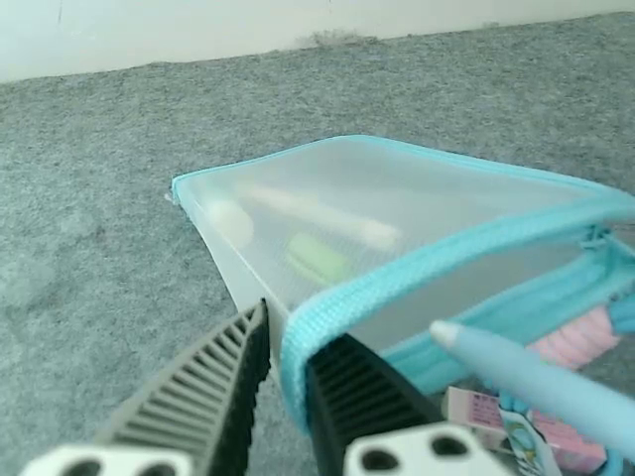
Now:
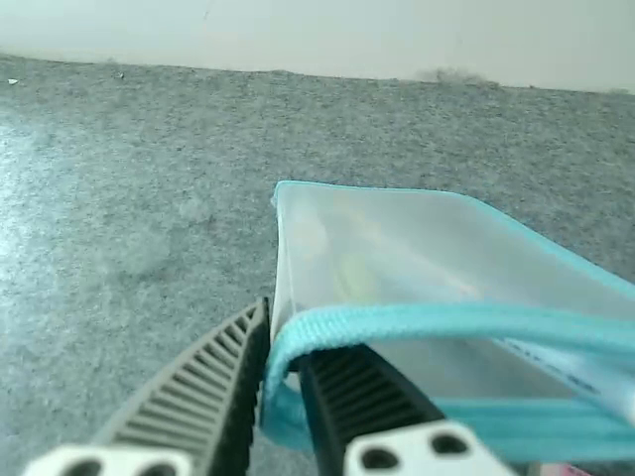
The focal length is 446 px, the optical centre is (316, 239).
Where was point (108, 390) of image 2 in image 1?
[7, 433]
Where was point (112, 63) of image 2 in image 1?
out of view
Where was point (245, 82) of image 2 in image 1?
[121, 81]
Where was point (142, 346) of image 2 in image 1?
[39, 379]
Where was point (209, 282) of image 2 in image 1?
[105, 295]
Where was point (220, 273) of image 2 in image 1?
[115, 284]
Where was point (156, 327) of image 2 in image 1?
[52, 356]
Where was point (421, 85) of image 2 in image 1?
[302, 52]
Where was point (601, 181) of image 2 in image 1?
[483, 115]
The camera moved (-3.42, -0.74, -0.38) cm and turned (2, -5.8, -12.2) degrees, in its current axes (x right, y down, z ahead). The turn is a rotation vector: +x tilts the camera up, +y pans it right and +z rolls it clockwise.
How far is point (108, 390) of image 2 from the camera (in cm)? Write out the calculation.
In image 1: (7, 433)
Lens distortion: small
With the camera's turn undone = (7, 433) rotated by (-2, 5.8, 12.2) degrees = (33, 376)
Disparity in x = 33 - 108 = -75 px
Pixels from centre = 33 - 316 = -283 px
Depth = (focal length · move right - pixels from centre · move ahead) / disparity = (446 · (-3.42) - (-283) · (-0.38)) / (-75) = (-1525.32 - 107.54) / (-75) = -1632.86 / (-75) = 21.8 cm
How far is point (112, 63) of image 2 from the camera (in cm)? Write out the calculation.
In image 1: out of view, so can't triangulate
Depth by eye ≈ 44.6 cm
